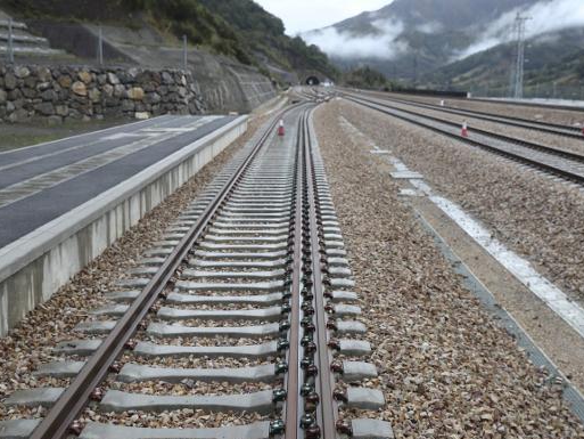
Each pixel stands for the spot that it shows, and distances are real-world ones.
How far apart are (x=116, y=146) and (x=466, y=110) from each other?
39.3m

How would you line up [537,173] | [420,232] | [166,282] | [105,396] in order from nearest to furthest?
[105,396] → [166,282] → [420,232] → [537,173]

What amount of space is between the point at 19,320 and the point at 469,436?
4.63m

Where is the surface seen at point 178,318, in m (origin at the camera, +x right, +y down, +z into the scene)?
(-1.21, 1.06, 7.05)

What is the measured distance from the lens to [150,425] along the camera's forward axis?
4.95 metres

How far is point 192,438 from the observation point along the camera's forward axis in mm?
4740

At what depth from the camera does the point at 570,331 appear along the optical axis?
768cm

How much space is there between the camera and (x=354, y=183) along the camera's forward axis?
16.7m

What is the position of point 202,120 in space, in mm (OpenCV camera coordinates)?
(-3986, -4391, 29282)

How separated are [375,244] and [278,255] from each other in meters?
1.94

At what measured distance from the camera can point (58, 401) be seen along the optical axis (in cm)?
498

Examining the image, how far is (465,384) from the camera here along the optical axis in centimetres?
572

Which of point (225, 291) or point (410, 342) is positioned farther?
point (225, 291)

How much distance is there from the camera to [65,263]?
324 inches

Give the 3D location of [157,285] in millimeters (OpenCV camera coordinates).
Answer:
(-1585, 779, 7798)

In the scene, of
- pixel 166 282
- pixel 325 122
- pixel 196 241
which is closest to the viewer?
pixel 166 282

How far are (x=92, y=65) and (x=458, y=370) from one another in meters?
26.7

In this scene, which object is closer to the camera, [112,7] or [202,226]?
[202,226]

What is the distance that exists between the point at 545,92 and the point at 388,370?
69292mm

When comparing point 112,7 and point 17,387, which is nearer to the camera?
point 17,387

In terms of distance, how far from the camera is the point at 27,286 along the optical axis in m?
7.10

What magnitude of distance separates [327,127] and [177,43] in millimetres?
15503

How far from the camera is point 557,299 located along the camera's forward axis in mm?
8770
